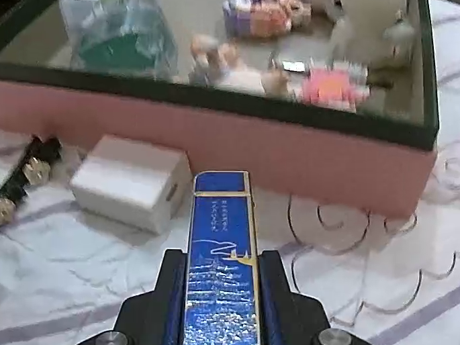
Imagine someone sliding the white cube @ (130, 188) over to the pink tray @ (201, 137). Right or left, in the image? right
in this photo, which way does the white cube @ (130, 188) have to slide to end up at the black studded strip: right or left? left
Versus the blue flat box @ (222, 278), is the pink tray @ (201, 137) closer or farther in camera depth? farther
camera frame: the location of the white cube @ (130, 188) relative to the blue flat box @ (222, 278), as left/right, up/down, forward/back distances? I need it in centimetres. left by 4.2; up by 1.5; forward by 9.3
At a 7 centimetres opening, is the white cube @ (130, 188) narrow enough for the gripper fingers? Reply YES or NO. YES.
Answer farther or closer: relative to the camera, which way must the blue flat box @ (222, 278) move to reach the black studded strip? farther
